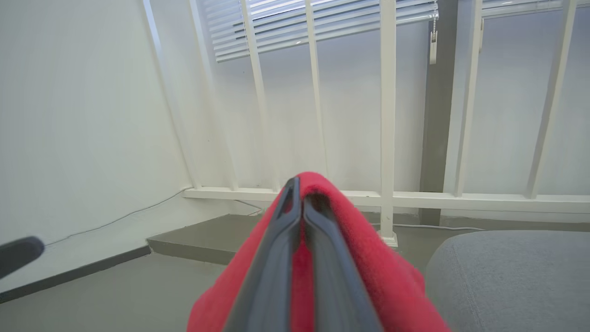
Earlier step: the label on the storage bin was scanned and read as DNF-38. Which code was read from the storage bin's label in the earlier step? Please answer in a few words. DNF-38
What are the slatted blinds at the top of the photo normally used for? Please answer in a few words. Blocking or controlling incoming light.
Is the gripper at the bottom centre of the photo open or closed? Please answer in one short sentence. The gripper is closed.
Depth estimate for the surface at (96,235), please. approx. 91.7 centimetres
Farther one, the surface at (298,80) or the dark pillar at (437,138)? the surface at (298,80)
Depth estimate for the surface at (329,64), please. approx. 89.4 centimetres
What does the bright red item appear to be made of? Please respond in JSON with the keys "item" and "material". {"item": "bright red item", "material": "fabric"}
